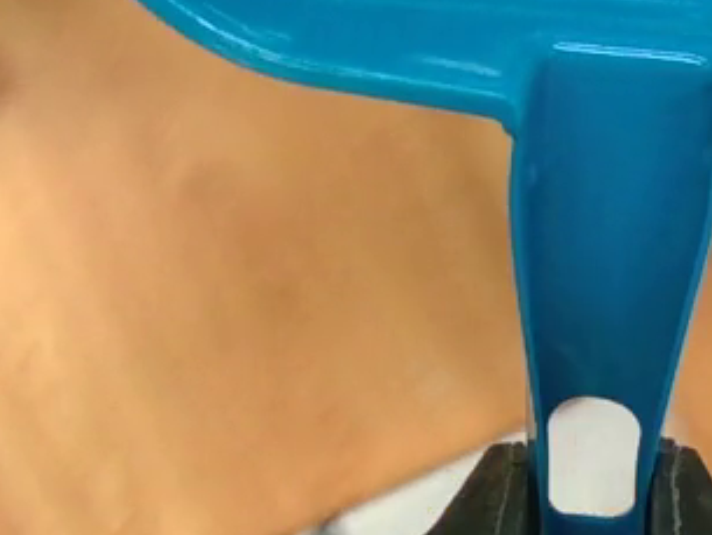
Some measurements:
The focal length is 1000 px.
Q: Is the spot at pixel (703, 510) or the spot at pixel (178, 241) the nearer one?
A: the spot at pixel (703, 510)
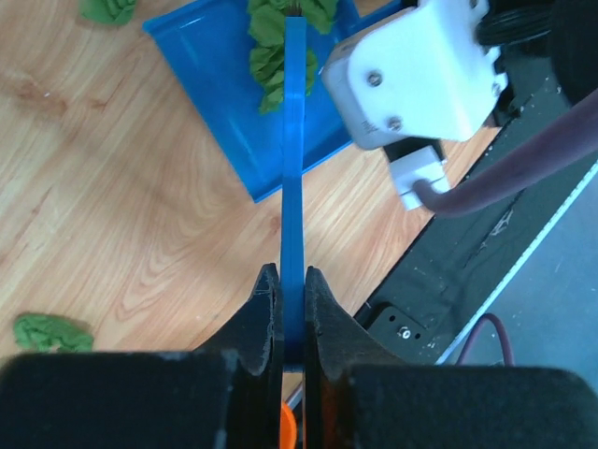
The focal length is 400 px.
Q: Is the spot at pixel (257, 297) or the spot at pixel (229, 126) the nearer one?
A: the spot at pixel (257, 297)
